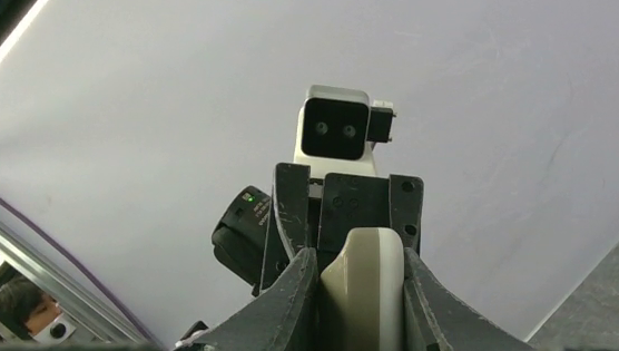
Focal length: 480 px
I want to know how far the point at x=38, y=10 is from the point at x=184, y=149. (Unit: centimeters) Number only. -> 30.7
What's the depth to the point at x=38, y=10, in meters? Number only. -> 0.815
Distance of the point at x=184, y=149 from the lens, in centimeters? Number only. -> 81.4
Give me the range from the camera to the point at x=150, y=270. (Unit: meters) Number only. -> 0.834
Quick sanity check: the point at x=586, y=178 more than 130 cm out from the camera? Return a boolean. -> false
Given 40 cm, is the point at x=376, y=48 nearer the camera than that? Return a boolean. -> false
